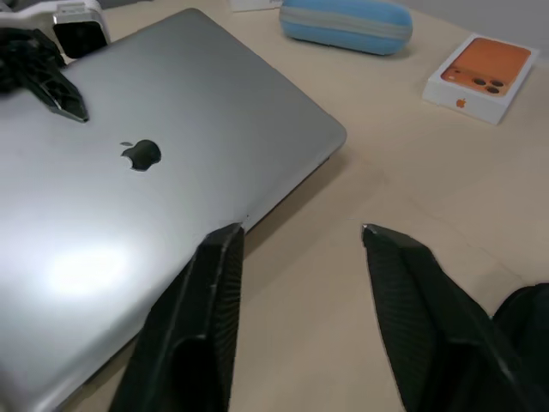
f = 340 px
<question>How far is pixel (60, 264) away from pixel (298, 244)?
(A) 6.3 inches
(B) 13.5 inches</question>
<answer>(A) 6.3 inches</answer>
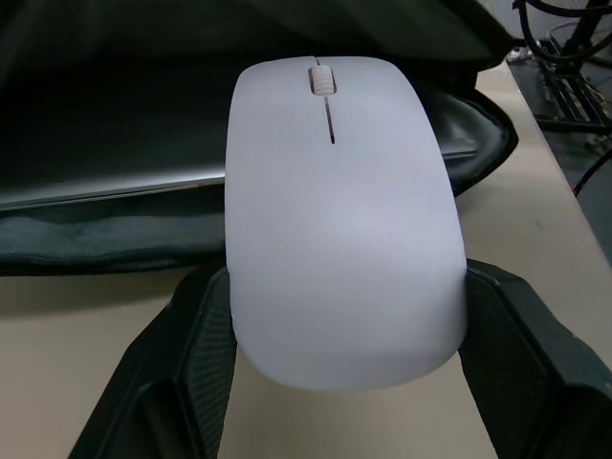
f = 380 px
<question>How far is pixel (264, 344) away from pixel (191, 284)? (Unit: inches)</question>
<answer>0.8 inches</answer>
